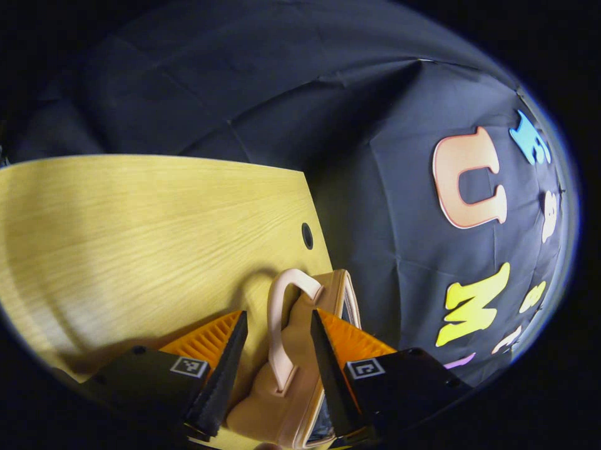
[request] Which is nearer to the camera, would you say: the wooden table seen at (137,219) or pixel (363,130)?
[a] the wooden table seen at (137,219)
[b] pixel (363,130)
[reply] a
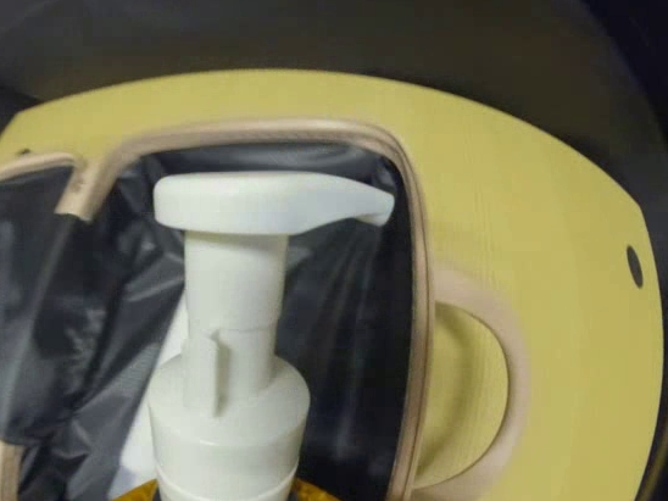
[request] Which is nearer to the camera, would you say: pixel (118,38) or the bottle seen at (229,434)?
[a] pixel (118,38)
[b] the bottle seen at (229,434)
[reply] b
